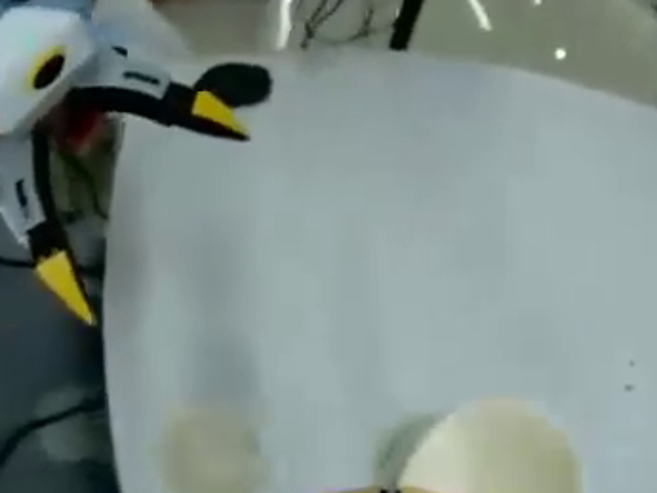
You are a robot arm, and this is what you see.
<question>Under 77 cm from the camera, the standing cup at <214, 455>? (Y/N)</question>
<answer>Y</answer>
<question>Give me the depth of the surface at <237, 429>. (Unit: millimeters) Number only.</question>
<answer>331</answer>
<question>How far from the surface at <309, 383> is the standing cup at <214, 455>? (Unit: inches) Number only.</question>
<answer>4.5</answer>
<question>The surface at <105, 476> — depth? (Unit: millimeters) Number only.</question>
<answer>308</answer>
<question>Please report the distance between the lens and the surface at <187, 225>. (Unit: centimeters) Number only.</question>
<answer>40.1</answer>
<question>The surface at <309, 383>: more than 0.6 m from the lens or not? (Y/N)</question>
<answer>N</answer>
